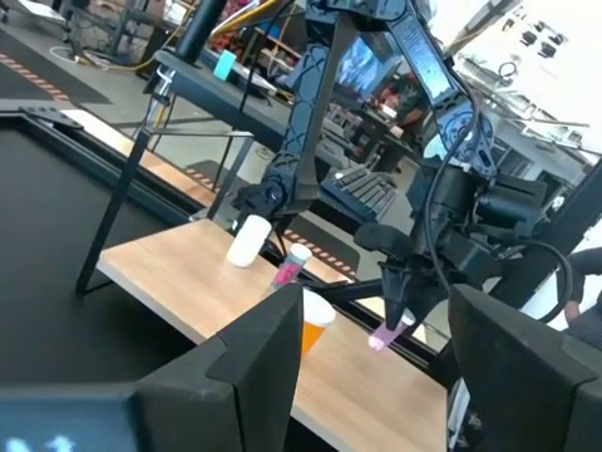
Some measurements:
Is the white bottle seen at column 247, row 241 outside the sphere of radius 30 cm centered on the gripper fingertips? Yes or no?
Yes
If the gripper's fingertips can go 70 cm, is the pink bottle seen at column 290, row 266 close enough to reach in a straight line? Yes or no?
Yes
